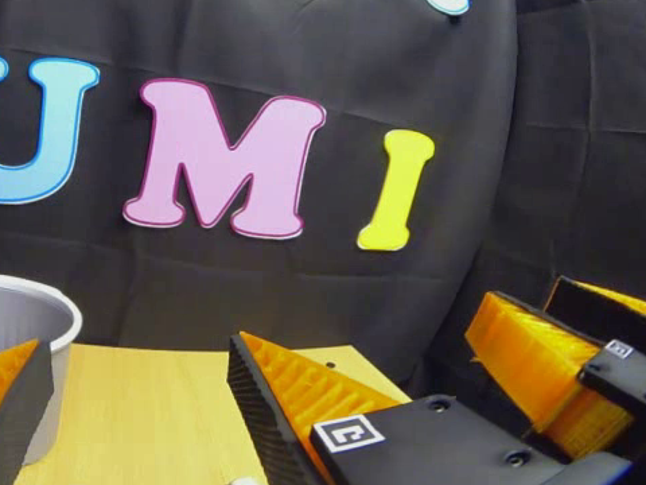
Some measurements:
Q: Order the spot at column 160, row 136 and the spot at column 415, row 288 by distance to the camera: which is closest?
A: The spot at column 160, row 136, it seems.
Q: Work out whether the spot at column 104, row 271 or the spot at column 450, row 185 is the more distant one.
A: Probably the spot at column 450, row 185.
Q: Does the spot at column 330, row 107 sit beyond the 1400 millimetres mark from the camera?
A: No.
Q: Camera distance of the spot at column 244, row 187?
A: Roughly 577 millimetres from the viewpoint.
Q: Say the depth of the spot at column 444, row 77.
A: The spot at column 444, row 77 sits about 659 millimetres away.
